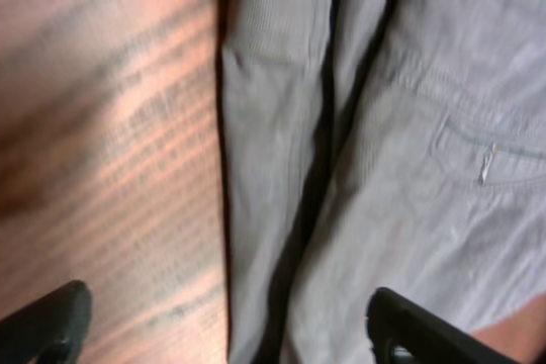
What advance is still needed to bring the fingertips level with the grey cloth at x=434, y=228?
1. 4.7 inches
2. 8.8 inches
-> 1. 4.7 inches
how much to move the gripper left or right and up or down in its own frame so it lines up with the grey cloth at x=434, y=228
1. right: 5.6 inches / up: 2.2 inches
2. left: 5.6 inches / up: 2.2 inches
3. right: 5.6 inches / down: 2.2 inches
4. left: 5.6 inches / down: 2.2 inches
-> 3. right: 5.6 inches / down: 2.2 inches
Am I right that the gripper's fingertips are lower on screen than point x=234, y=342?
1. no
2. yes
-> 1. no
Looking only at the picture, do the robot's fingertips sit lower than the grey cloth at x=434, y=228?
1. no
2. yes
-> 2. yes
